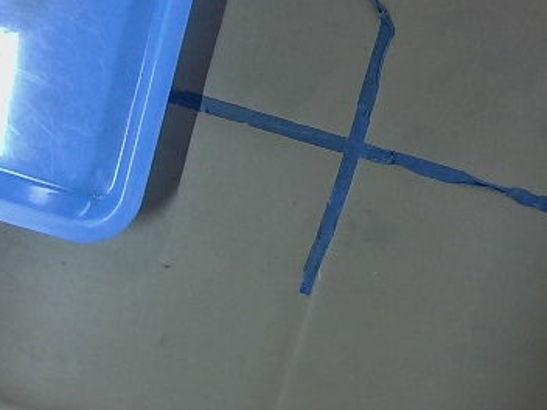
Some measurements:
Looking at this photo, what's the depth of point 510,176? ~451 millimetres.
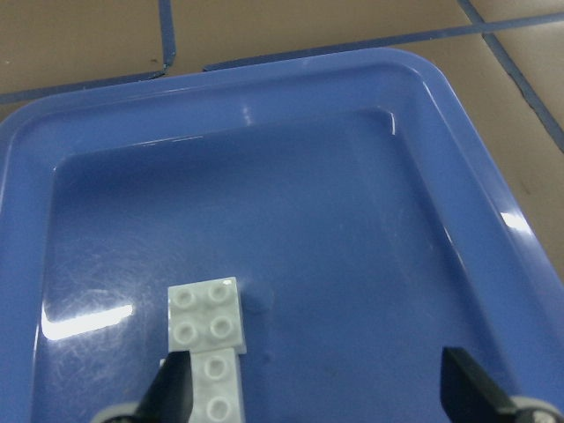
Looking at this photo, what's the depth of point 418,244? ~224 millimetres.
